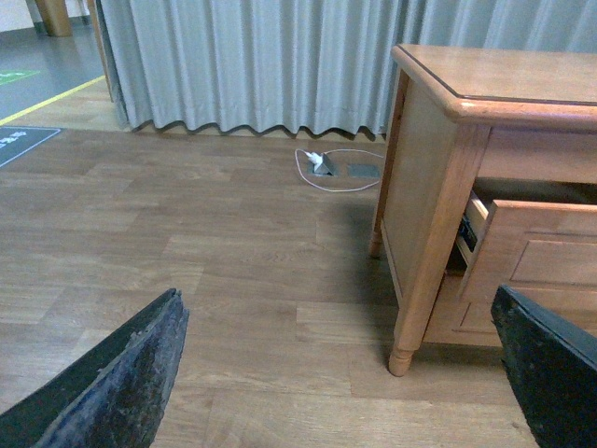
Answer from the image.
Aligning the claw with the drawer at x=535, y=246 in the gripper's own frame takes 25.8 cm to the right and 15.8 cm down.
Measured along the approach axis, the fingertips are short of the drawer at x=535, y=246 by 27.1 cm.
